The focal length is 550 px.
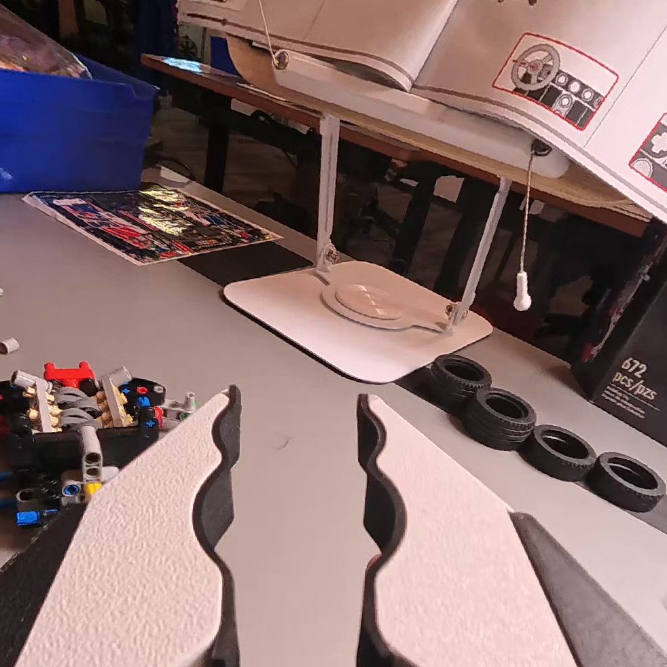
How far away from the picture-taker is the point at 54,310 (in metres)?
0.37

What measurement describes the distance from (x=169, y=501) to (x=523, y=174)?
0.34 meters

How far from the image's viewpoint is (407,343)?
0.46m

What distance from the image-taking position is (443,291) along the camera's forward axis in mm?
2124

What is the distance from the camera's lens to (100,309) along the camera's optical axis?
0.39 meters

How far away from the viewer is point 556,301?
233.3 centimetres

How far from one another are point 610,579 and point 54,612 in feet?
0.94

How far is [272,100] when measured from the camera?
1.96 m

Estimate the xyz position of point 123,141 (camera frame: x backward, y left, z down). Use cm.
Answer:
(-60.5, 21.8, -18.6)

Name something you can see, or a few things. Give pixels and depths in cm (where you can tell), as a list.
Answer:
- part-built lego assembly (68, 423)
- sticker sheet (153, 225): 56.2 cm

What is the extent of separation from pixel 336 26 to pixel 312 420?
26.4 cm

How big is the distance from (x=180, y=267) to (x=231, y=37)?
173 millimetres

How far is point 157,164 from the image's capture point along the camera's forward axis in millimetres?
767

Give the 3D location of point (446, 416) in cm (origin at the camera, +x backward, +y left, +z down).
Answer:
(-37.7, -7.7, 6.1)

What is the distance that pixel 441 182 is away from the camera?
2699 millimetres
